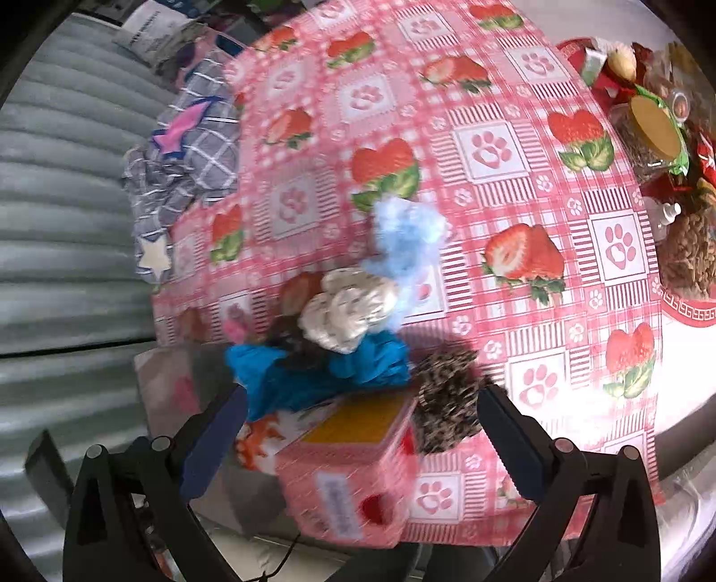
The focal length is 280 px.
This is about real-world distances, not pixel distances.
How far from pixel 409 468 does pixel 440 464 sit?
10.1 cm

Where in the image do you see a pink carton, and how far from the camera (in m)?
[354, 475], 0.142 m

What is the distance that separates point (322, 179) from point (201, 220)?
0.225m

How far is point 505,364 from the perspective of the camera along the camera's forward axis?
247mm

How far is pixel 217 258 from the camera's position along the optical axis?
366 mm

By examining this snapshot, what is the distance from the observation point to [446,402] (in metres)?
0.235

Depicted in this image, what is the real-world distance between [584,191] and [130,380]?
1131mm

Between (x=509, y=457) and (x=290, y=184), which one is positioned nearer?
(x=509, y=457)

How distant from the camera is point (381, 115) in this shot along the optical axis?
0.278 metres

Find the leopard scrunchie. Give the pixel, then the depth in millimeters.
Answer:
(447, 397), 235 millimeters

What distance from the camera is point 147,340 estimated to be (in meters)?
0.736

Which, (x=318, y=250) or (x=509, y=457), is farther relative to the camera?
(x=318, y=250)

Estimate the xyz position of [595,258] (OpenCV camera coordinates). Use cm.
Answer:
(24.3, -5.0, 20.8)

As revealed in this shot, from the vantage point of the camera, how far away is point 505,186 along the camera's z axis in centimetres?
23.9

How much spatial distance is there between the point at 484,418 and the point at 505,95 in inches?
13.55

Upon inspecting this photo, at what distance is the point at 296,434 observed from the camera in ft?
0.833

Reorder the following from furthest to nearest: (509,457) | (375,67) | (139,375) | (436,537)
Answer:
(139,375), (375,67), (436,537), (509,457)

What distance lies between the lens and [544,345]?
232mm

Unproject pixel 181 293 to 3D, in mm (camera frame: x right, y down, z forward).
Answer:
(-307, -23, 401)
